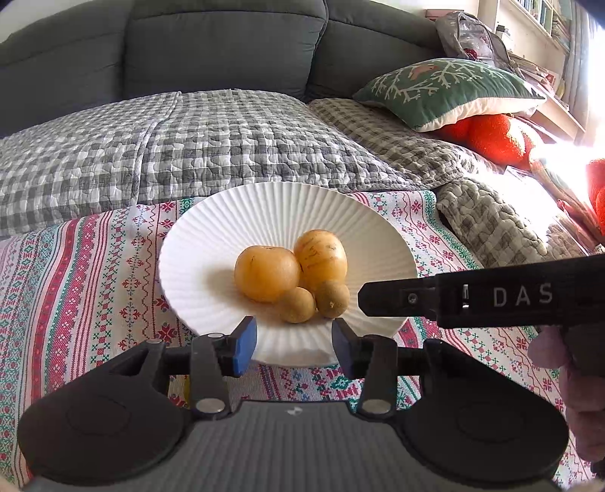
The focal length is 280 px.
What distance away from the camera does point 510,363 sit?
19.2 cm

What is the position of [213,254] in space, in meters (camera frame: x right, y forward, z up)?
(-0.070, 0.238, 0.004)

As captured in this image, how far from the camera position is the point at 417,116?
43.1 centimetres

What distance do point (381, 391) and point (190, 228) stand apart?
0.216m

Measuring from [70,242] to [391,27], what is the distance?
3.330 feet

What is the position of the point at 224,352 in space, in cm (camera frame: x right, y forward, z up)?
(-2.7, 10.5, -3.6)

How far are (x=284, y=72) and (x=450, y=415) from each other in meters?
0.835

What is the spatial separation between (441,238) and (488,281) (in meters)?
0.280

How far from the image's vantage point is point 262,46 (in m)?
0.611

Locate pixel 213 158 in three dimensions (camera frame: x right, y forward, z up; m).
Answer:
(-0.101, 0.327, 0.126)

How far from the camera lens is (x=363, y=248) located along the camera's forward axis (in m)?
0.260

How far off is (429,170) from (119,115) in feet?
1.992

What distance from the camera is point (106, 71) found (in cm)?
54.3

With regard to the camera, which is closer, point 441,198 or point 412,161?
point 441,198

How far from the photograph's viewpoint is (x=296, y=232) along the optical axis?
0.282m

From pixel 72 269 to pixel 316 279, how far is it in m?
0.245

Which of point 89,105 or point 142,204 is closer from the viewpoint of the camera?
point 142,204

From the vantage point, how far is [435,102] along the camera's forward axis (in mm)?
411

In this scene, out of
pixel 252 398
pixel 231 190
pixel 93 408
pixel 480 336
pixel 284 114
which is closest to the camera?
pixel 93 408

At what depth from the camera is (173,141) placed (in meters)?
0.334

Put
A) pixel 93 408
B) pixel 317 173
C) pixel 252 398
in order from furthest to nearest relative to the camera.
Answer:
pixel 317 173
pixel 252 398
pixel 93 408

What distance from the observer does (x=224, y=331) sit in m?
0.170
